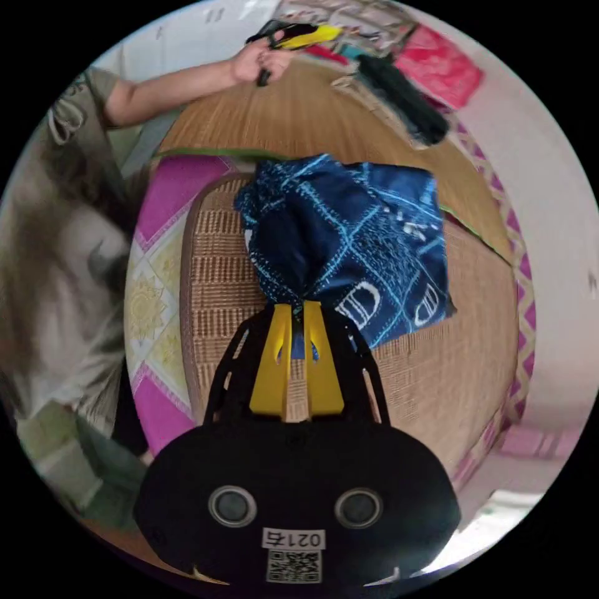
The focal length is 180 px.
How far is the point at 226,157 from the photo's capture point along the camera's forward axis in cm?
19.4

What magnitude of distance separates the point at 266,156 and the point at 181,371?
32.1cm

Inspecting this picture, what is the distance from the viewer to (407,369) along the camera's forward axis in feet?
0.82

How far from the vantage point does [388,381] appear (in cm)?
23.7

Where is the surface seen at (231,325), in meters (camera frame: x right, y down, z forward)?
(-0.074, 0.018, 0.177)

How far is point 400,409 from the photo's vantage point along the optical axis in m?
0.24

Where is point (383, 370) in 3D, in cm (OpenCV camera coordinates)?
(12.0, 9.2, 23.4)

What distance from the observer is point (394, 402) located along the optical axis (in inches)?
9.43

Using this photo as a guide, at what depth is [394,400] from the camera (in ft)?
0.79

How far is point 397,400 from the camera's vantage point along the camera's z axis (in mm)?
242

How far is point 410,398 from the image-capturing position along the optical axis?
0.831ft

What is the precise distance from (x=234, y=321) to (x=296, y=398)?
0.11m

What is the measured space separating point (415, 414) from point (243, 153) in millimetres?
535

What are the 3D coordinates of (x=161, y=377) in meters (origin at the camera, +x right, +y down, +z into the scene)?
(-0.170, 0.084, 0.165)

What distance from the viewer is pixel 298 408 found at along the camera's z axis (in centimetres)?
19.6

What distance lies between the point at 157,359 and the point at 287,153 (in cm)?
34.8

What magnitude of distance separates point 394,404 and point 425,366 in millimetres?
96
